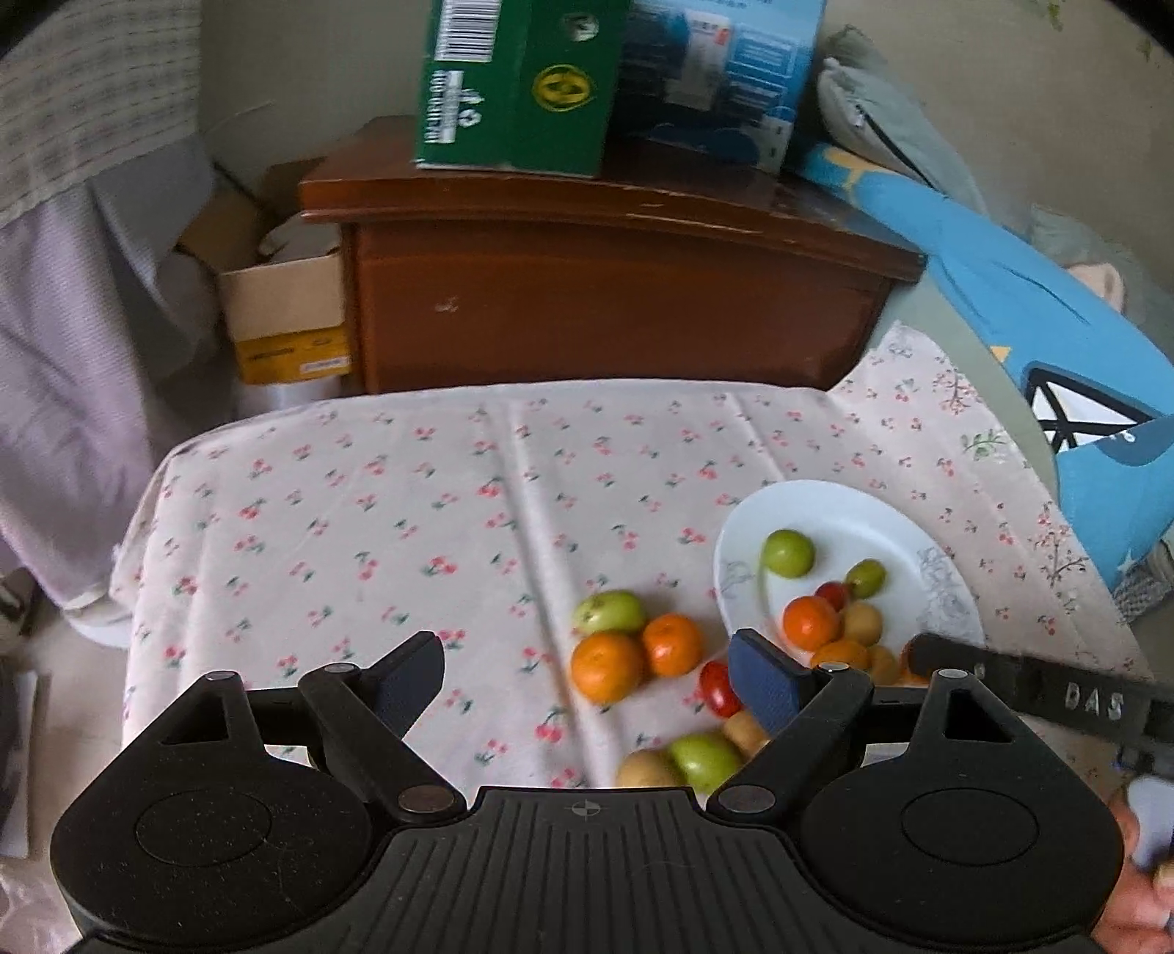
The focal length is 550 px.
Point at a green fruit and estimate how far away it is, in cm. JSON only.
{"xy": [789, 555], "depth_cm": 30.5}
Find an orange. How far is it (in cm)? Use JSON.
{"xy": [674, 643], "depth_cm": 25.6}
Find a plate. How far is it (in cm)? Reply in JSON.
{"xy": [850, 528], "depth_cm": 36.0}
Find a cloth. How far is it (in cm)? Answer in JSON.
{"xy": [291, 541], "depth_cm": 28.5}
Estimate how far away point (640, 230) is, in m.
0.337
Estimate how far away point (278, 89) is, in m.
0.459
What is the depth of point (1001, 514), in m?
0.336
